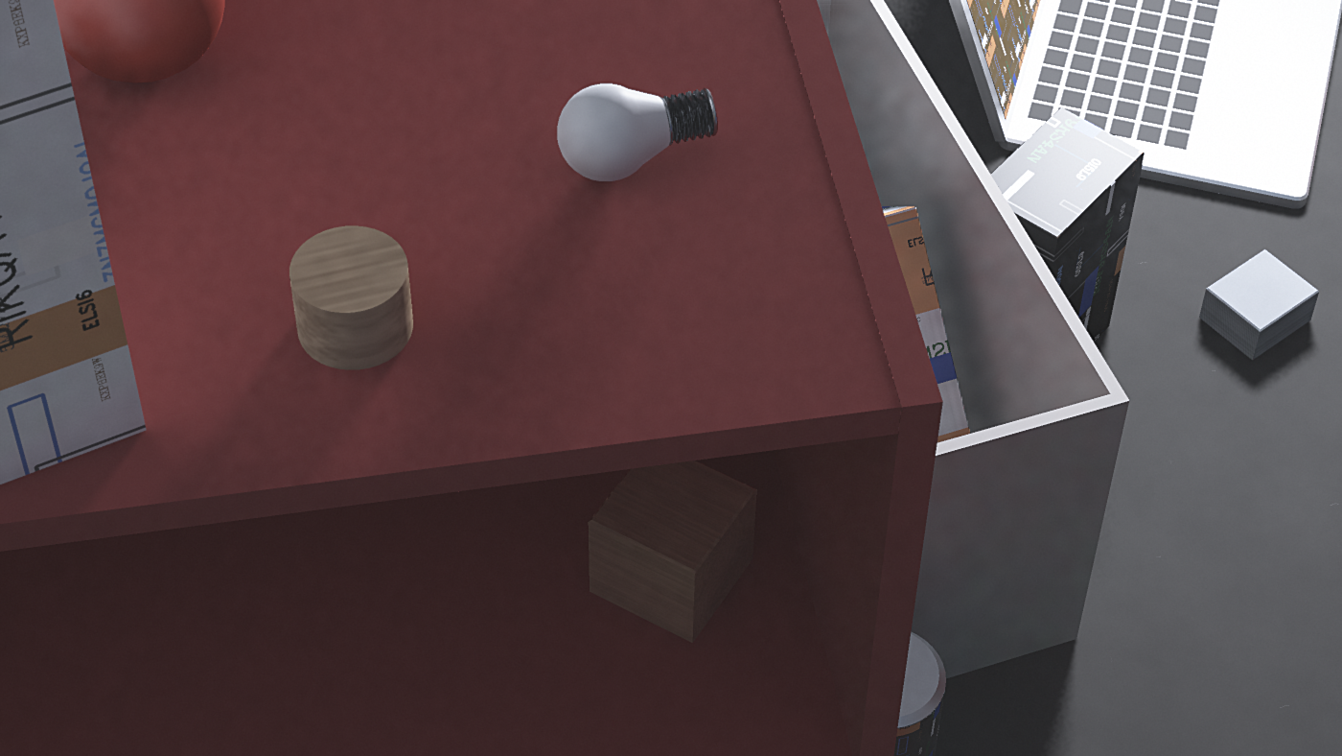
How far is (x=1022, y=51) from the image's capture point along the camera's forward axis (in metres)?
1.882

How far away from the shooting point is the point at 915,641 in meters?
1.441

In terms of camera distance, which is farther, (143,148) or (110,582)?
(110,582)

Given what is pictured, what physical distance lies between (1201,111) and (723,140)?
3.317 ft

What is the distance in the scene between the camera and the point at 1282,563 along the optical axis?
1629 millimetres

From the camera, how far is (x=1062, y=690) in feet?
5.143

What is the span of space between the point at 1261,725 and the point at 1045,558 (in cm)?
16.9

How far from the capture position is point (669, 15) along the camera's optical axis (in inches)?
37.93

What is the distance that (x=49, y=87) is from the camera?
72.1 centimetres

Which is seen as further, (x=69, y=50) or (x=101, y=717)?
(x=101, y=717)

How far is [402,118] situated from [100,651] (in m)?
0.261

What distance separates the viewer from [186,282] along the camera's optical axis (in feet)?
2.878

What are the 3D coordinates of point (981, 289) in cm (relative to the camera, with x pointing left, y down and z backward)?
(-18.1, -5.2, -157.2)

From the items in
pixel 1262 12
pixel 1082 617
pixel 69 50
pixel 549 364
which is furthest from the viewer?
pixel 1262 12

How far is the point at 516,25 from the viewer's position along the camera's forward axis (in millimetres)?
959

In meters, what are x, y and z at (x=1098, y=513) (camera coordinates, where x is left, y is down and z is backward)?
(-0.238, 0.076, -1.496)

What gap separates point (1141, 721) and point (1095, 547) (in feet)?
0.369

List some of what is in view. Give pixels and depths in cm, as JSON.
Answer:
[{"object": "bulb", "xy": [628, 128], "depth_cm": 88.7}, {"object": "cylinder", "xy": [352, 297], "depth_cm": 83.7}]
